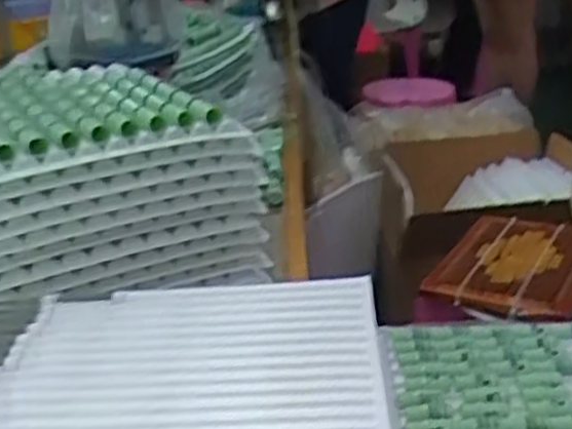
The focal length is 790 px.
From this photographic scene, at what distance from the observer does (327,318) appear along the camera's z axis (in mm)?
658

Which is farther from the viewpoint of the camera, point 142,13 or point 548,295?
point 548,295

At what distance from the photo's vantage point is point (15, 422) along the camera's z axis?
0.554 m

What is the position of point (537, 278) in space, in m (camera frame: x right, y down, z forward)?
(0.426, 0.109, 1.326)

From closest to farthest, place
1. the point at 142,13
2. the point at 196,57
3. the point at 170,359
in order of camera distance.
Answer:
1. the point at 170,359
2. the point at 142,13
3. the point at 196,57

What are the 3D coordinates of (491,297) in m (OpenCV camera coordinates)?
(0.333, 0.134, 1.272)

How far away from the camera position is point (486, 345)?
1.085m

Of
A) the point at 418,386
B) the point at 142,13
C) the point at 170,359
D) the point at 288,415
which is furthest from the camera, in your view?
the point at 142,13

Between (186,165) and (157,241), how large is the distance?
0.086 metres

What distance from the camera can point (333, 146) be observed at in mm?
2008

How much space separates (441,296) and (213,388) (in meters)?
0.817

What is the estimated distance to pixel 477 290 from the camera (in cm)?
129.2

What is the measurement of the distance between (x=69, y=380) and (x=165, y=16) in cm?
76.2

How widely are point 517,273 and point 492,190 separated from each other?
0.703 meters

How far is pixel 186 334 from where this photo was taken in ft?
2.160

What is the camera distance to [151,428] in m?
0.538

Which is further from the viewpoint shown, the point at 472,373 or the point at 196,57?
the point at 196,57

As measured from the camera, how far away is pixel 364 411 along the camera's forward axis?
54.2 centimetres

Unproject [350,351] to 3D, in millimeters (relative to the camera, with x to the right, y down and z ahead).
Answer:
(51, 108, 619)

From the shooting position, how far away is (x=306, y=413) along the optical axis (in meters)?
0.545

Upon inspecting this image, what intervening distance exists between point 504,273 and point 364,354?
799mm

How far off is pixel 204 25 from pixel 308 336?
3.846 feet
